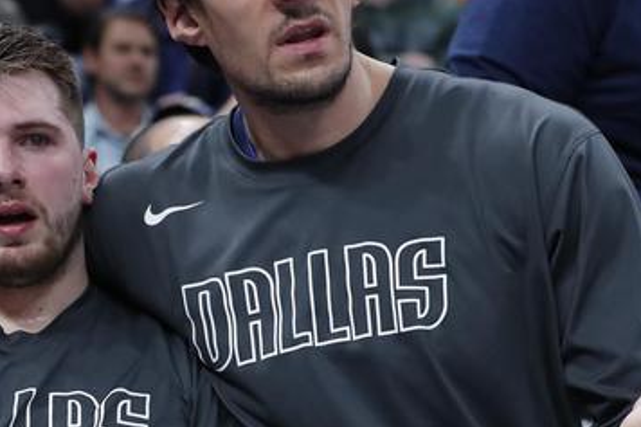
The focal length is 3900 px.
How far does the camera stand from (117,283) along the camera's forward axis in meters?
5.70

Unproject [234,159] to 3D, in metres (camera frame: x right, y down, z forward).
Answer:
(-0.12, -0.08, 5.57)

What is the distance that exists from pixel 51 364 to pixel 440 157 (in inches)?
25.6

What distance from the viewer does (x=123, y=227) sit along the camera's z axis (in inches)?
223

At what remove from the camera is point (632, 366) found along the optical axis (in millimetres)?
4837

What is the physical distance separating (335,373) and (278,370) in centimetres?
11

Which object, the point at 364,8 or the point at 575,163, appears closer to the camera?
the point at 575,163

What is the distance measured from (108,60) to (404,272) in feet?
22.1

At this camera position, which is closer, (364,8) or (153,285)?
(153,285)

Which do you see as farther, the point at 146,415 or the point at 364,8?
the point at 364,8

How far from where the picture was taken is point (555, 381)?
16.9 feet

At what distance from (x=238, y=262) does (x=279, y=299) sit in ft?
0.37

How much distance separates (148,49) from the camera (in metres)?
11.9

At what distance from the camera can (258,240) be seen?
17.7 feet

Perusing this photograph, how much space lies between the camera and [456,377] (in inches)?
203

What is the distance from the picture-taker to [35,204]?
5526mm

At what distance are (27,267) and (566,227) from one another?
2.80ft

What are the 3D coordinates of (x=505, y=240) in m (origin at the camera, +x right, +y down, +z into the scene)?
(0.24, 0.04, 5.17)

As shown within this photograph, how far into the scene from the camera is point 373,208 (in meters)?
5.30

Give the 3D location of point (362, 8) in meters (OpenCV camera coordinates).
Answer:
(0.14, -0.68, 13.00)

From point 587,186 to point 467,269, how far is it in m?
0.23
